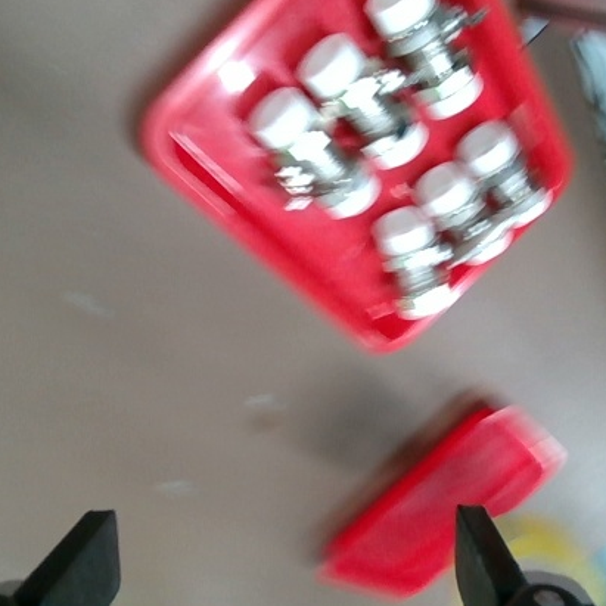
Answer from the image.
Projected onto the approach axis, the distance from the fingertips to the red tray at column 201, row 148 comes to 9.9 inches.
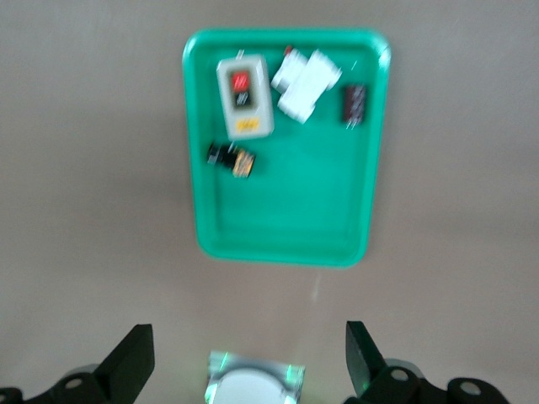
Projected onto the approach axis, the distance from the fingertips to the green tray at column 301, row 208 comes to 13.7 inches.
